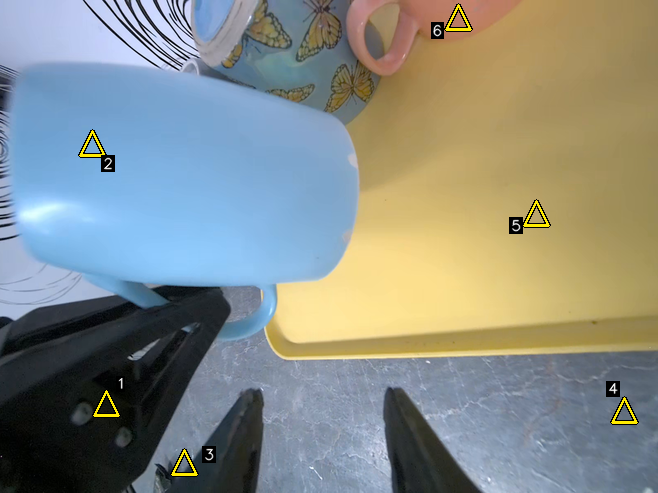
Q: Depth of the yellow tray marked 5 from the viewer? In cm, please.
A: 14.6 centimeters.
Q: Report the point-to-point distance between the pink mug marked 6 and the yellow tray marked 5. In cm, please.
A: 11.3 centimeters.
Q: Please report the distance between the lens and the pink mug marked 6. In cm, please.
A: 15.9 centimeters.
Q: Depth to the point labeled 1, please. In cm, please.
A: 11.2 centimeters.
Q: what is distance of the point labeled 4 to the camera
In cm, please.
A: 12.4 centimeters.
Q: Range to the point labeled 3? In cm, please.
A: 40.8 centimeters.
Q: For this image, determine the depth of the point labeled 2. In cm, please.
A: 8.1 centimeters.
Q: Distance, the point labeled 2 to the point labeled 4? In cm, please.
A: 22.6 centimeters.
